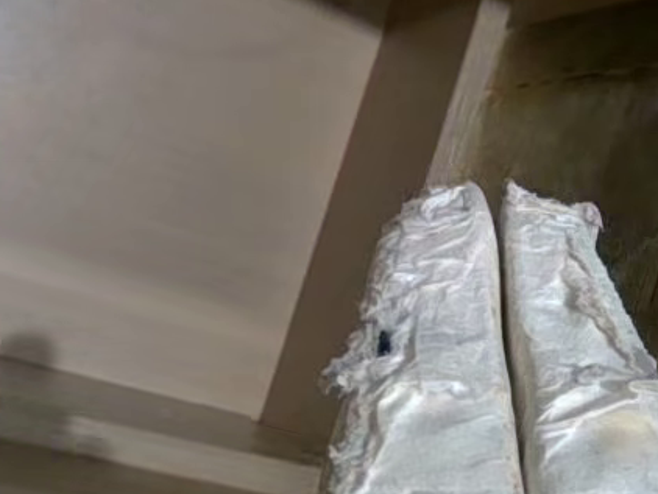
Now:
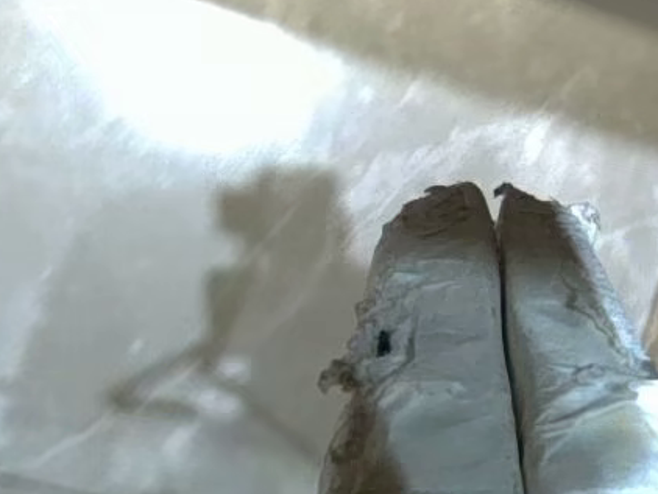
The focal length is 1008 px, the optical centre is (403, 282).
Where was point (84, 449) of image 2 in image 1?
out of view
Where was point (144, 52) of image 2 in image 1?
out of view
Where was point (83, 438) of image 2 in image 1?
out of view
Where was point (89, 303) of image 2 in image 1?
out of view
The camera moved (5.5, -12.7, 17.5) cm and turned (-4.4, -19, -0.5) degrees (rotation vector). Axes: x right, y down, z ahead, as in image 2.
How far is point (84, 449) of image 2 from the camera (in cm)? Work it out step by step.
Same point in image 1: out of view, so can't triangulate
Depth by eye ≈ 68.1 cm
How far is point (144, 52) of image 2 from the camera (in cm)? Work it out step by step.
Same point in image 1: out of view, so can't triangulate
Depth by eye ≈ 64.6 cm
